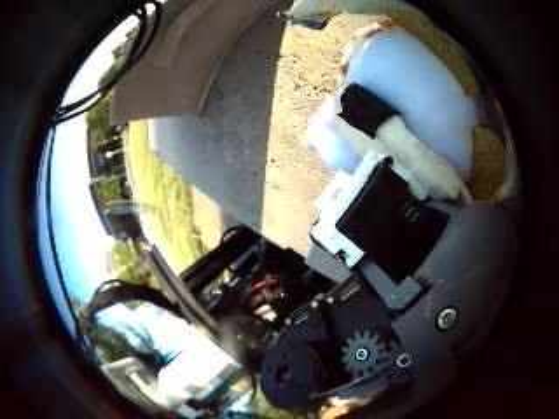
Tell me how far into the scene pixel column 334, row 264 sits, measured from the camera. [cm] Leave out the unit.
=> 18.8
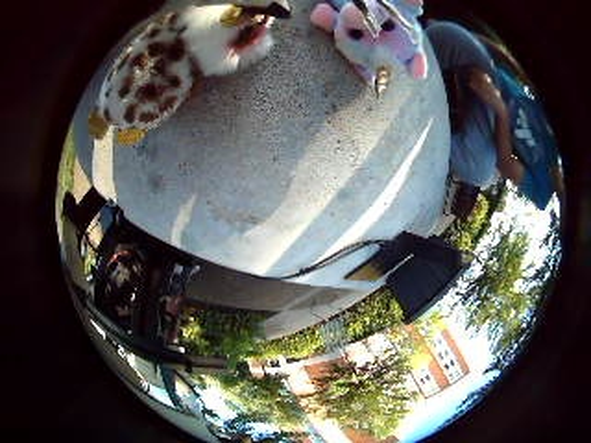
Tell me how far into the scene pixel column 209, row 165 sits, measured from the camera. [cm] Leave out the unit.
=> 12.2
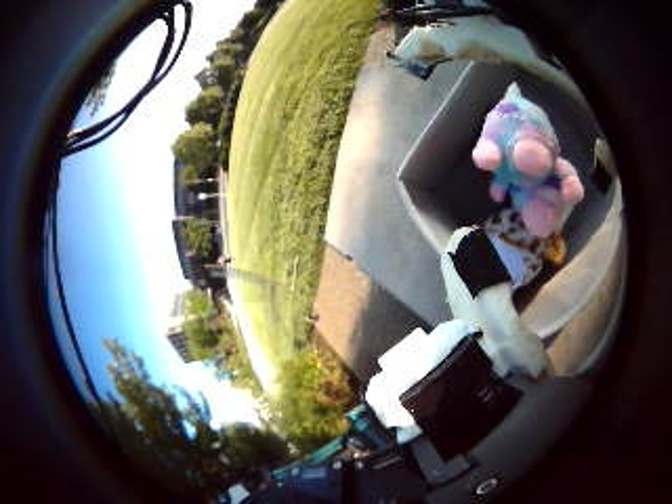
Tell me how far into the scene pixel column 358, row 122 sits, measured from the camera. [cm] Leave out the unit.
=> 36.2
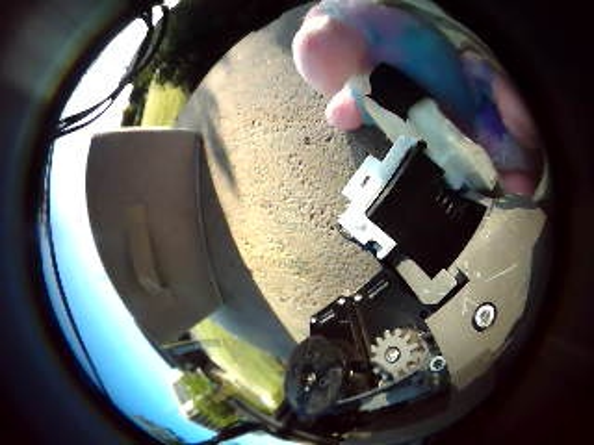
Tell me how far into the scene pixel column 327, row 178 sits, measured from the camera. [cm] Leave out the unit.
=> 9.5
